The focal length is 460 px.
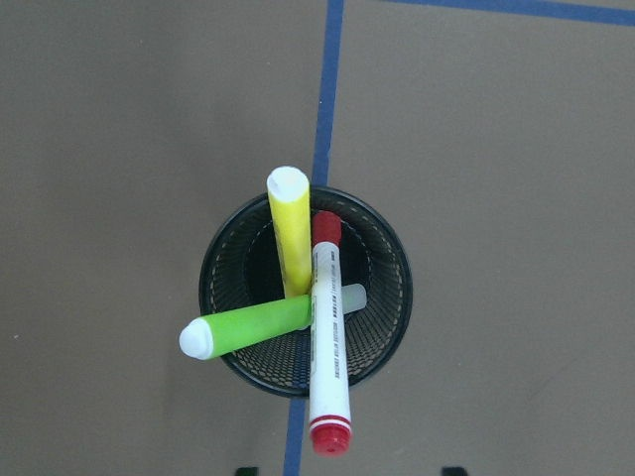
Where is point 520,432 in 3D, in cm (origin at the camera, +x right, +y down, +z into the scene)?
(13.1, 12.4, 29.6)

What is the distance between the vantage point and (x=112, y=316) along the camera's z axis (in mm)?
291

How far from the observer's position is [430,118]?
289mm

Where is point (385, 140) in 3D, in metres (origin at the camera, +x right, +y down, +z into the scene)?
(0.043, -0.063, 0.289)

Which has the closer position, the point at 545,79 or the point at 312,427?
the point at 312,427

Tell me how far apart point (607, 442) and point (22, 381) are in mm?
378

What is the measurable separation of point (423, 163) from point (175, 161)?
15.5 cm

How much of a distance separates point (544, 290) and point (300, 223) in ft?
0.622

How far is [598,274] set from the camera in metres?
0.293

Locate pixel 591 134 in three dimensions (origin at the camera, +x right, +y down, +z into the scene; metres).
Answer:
(0.173, -0.067, 0.290)

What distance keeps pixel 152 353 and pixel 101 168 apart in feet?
0.397

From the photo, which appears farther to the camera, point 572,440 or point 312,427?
point 572,440

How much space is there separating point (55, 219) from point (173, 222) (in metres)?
0.074

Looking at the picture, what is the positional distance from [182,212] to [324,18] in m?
0.150

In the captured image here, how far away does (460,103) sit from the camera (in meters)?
0.289

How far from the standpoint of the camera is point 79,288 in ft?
0.951

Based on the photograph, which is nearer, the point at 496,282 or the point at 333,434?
the point at 333,434

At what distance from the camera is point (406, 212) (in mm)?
291

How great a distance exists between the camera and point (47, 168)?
0.288 meters

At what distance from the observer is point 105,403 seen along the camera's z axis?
293mm

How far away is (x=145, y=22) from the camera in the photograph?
285 millimetres
